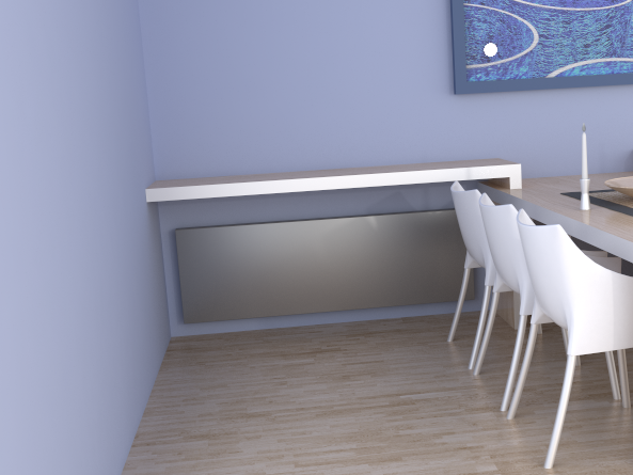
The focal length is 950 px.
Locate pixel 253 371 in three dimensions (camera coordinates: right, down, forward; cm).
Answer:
(-29, 62, 436)

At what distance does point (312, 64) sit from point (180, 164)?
86 cm

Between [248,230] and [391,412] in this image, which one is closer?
[391,412]

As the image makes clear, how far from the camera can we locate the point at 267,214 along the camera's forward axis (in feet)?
16.6

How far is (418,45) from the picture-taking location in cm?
498

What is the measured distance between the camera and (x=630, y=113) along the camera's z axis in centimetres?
510

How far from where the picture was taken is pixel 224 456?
11.0 ft

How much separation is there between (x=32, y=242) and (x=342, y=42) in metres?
2.94

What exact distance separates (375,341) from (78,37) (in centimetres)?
224

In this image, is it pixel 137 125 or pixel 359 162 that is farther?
pixel 359 162

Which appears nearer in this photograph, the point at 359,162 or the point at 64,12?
the point at 64,12

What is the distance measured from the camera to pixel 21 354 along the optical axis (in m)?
2.15

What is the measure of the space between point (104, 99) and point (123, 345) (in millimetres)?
906

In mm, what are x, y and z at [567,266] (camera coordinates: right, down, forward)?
(798, 91, 2963)

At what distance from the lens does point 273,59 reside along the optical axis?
4949mm

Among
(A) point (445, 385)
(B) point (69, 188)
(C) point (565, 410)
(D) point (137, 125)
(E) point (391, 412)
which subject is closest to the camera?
(B) point (69, 188)

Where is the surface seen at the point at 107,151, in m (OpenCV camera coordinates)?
(-0.76, -0.32, 3.53)

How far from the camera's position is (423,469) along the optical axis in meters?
3.09

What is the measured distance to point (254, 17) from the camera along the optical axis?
16.1 feet

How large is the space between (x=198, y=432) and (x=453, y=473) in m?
1.06

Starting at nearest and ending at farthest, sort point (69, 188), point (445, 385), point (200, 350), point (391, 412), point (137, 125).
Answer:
point (69, 188)
point (391, 412)
point (445, 385)
point (137, 125)
point (200, 350)

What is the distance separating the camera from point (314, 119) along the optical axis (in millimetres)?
5004

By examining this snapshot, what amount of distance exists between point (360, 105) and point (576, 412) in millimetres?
2163
